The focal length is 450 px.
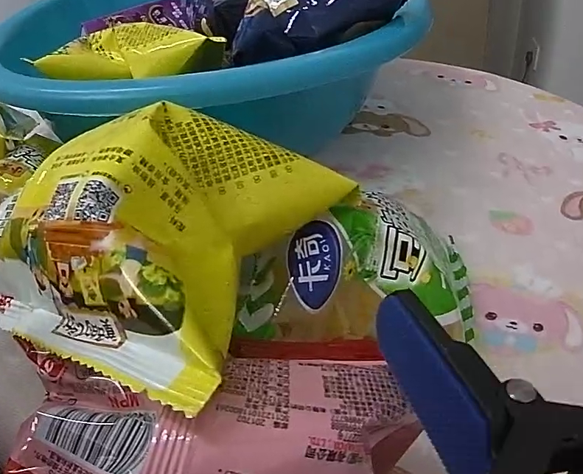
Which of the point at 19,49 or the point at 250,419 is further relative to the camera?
the point at 19,49

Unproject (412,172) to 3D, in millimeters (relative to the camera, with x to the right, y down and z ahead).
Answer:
(83, -41, 297)

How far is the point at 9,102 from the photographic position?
0.642ft

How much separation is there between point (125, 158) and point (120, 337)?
0.046m

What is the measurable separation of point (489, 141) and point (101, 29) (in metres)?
0.343

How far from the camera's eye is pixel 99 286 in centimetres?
9.9

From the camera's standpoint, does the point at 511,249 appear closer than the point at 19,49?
Yes

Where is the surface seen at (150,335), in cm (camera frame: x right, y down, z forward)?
(-3.0, 2.2, 9.6)

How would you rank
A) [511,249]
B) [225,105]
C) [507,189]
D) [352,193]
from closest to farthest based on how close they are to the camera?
1. [352,193]
2. [225,105]
3. [511,249]
4. [507,189]

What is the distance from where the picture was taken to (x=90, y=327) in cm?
10.7

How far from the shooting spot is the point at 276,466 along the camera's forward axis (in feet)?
0.290

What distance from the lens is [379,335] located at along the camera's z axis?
116mm

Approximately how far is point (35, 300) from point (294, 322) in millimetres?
84

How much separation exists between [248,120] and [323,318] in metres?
0.109

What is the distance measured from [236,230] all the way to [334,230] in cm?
4.3

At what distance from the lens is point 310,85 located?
0.644 feet

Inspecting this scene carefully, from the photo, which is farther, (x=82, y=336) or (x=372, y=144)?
(x=372, y=144)

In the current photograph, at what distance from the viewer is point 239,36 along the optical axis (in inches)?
8.68

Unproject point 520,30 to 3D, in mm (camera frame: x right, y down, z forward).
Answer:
(932, -717, 1457)

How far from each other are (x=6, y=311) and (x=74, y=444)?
0.191 feet

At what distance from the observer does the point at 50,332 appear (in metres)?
0.110

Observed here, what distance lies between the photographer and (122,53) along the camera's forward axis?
0.242 m

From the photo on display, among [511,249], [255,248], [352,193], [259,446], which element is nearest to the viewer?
[259,446]
